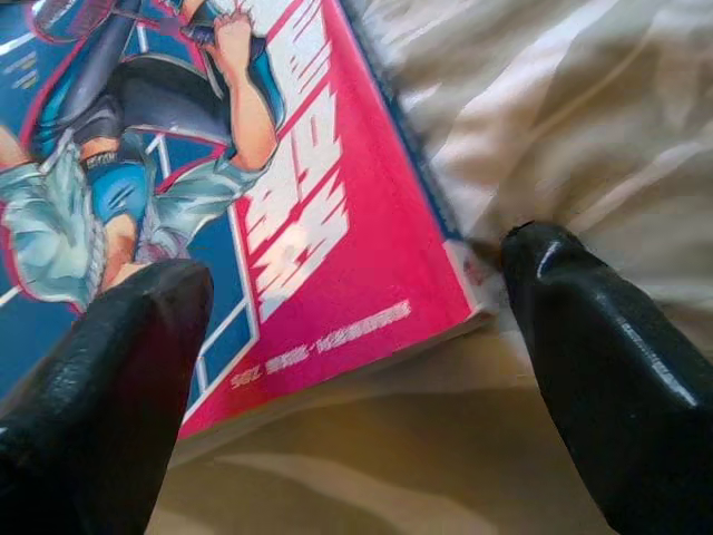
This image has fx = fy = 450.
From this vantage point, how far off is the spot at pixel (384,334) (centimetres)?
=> 9.6 centimeters.
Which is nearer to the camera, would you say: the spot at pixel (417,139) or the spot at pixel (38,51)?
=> The spot at pixel (417,139).
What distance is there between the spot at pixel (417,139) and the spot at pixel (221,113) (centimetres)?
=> 6.5 centimeters.
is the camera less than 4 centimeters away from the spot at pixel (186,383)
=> No.
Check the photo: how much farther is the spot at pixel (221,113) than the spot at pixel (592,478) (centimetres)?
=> 6.4 centimeters.
